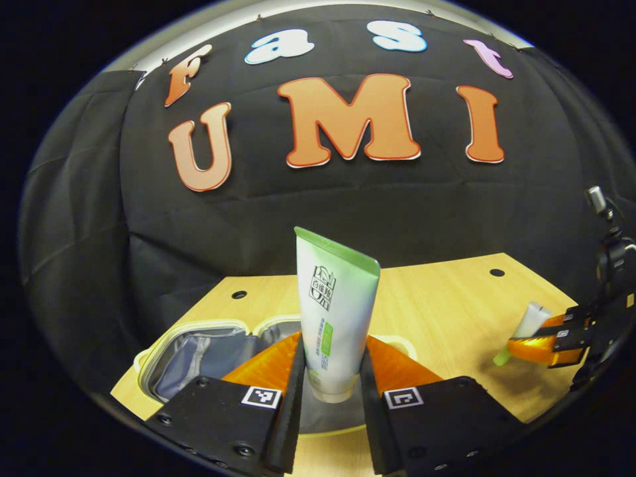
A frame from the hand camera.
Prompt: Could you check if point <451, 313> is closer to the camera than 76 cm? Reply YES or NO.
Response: YES.

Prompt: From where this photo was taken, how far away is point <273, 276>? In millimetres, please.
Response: 758 mm.

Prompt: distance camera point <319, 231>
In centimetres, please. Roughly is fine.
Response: 65 cm.

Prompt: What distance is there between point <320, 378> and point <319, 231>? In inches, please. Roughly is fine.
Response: 22 in.

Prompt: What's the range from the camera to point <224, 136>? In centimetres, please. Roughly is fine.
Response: 52 cm.

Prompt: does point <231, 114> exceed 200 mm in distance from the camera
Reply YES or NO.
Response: YES.

